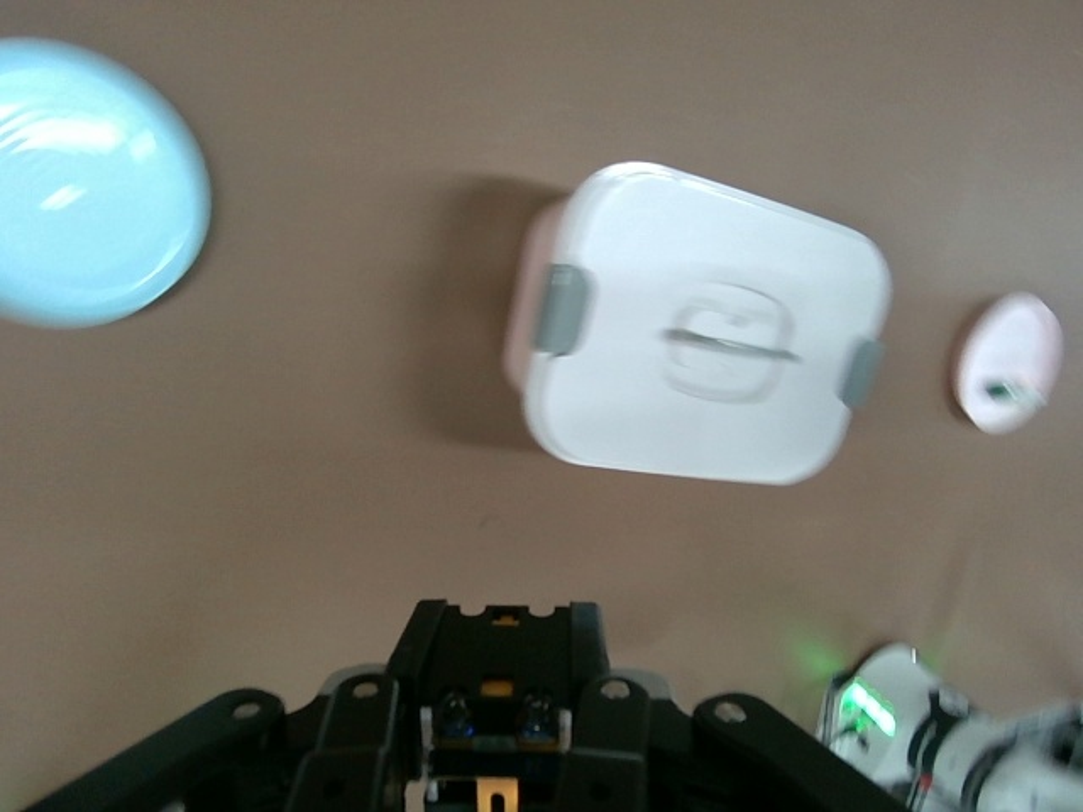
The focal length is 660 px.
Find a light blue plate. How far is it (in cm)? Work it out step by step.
Pixel: (104, 173)
Opposite edges: (104, 60), (104, 322)
Apparent size = 322 - 60 = 262 px
True size ≈ 18.7 cm
Depth = focal length * true size / apparent size = 660 * 18.7 / 262 = 47.1 cm
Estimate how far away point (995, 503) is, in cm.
101.7
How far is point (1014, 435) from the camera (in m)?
0.983
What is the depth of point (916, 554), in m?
0.979
